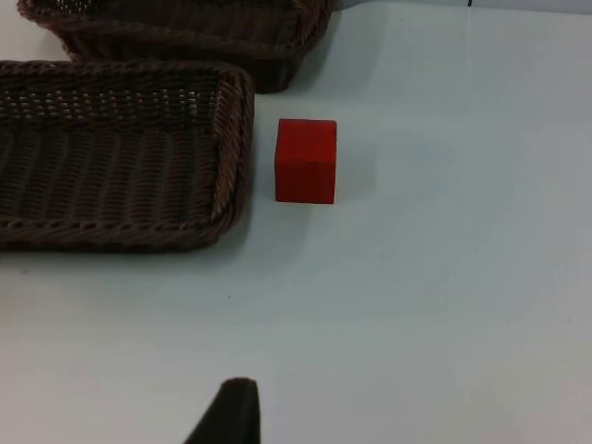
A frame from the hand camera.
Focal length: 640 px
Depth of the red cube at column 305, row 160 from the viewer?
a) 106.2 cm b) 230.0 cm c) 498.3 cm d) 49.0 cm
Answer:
d
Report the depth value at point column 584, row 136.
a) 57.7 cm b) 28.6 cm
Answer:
a
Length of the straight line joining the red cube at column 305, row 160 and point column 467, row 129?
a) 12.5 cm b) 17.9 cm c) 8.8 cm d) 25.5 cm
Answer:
b
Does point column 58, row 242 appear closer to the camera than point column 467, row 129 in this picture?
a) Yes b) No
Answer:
a
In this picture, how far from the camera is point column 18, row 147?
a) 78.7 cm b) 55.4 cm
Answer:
b
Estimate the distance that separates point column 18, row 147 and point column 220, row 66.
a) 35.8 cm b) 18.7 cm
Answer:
b
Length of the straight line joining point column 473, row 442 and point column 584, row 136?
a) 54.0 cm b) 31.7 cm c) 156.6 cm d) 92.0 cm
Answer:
b
